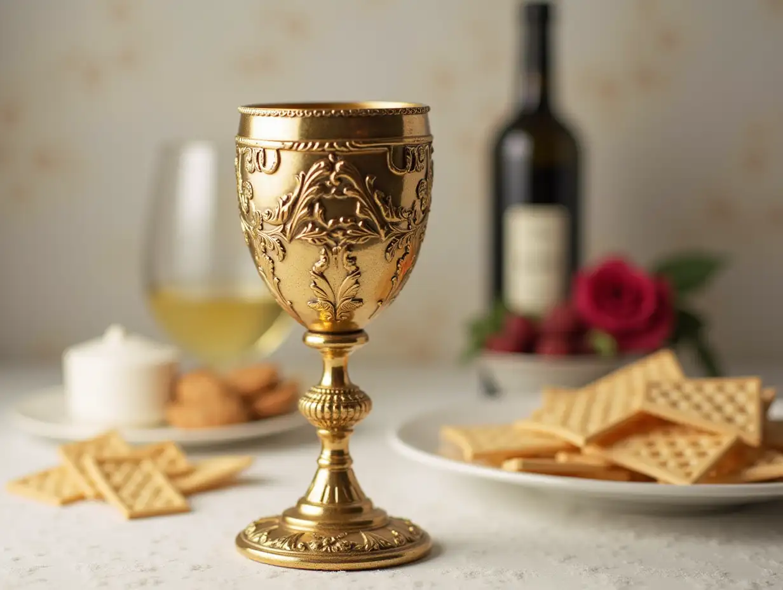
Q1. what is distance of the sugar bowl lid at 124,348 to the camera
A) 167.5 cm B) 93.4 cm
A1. B) 93.4 cm

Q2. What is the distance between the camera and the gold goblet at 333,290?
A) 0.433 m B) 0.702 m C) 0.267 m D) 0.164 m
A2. B) 0.702 m

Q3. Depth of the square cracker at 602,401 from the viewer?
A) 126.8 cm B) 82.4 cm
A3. B) 82.4 cm

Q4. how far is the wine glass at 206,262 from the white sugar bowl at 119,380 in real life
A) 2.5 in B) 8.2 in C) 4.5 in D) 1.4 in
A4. C) 4.5 in

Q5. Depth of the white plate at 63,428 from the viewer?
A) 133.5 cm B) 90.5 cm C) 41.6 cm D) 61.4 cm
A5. B) 90.5 cm

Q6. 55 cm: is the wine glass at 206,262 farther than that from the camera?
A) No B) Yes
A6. B) Yes

